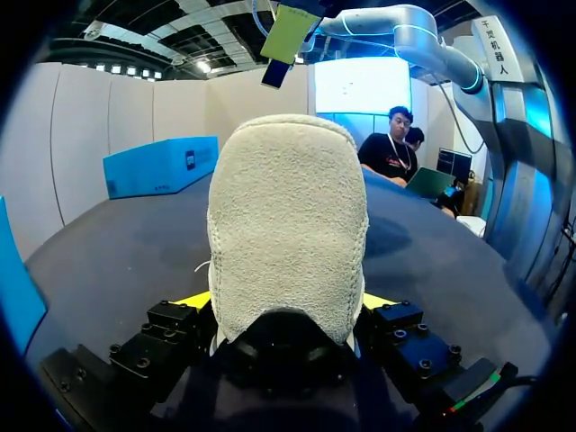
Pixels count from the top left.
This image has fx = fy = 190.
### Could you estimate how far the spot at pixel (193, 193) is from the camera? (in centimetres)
42.3 cm

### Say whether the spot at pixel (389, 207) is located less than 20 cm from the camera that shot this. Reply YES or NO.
NO

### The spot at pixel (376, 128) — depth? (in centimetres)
172.0 cm

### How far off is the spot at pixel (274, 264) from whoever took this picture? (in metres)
0.061 m

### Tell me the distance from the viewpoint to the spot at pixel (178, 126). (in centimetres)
207.4 cm

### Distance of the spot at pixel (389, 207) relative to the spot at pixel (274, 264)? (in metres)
0.351 m

